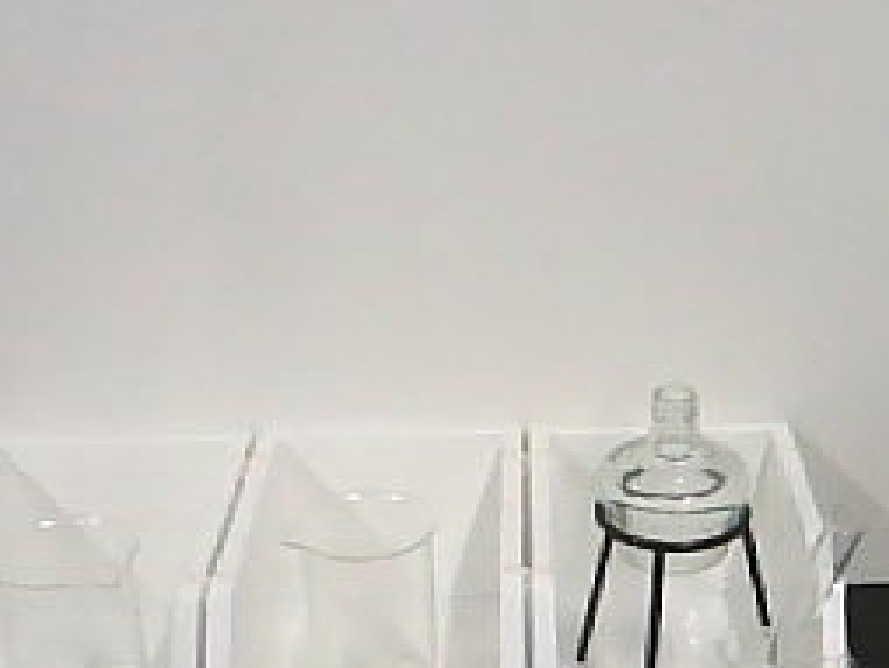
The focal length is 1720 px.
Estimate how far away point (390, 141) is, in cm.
94.1
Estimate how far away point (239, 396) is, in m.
0.992
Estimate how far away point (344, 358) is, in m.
0.991
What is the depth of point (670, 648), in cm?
99.5
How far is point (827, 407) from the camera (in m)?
1.019
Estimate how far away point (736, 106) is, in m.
0.944
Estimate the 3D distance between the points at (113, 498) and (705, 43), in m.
0.425
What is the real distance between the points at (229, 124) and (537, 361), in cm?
21.7
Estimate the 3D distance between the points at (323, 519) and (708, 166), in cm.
30.4
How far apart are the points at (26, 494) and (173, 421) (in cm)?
9.6
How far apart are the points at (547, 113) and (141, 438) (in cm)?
30.0
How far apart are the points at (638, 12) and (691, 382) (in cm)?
21.5
